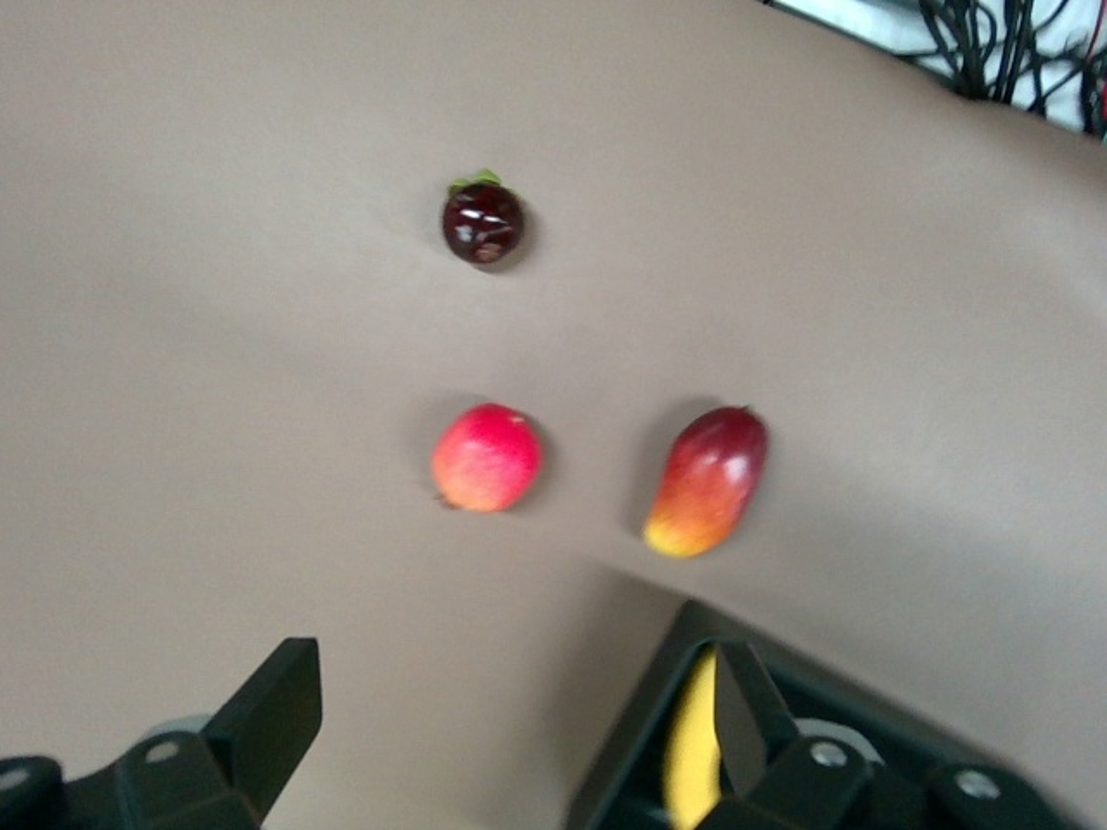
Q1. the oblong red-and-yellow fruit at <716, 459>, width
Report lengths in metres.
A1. Around 0.064 m, I'd say.

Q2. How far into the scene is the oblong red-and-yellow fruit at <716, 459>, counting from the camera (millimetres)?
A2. I'd estimate 467 mm.

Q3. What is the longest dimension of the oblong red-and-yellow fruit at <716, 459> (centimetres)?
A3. Roughly 11.2 cm.

